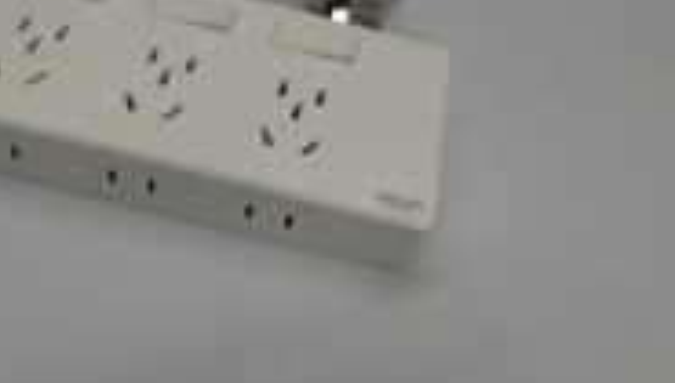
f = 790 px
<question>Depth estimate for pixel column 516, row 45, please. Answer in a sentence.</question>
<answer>Relative to the camera, pixel column 516, row 45 sits at a depth of 33.8cm.</answer>
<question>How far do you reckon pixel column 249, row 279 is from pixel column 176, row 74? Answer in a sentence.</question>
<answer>Pixel column 249, row 279 and pixel column 176, row 74 are 7.1cm apart.</answer>
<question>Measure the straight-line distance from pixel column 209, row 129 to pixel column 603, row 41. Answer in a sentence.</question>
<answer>The real-world distance between pixel column 209, row 129 and pixel column 603, row 41 is approximately 19.1cm.</answer>
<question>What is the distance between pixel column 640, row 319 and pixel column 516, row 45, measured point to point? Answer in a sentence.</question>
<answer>Measured point to point, pixel column 640, row 319 and pixel column 516, row 45 are 13.0cm apart.</answer>
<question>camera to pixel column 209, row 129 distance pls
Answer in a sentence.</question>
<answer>Pixel column 209, row 129 is at a depth of 24.4cm.</answer>
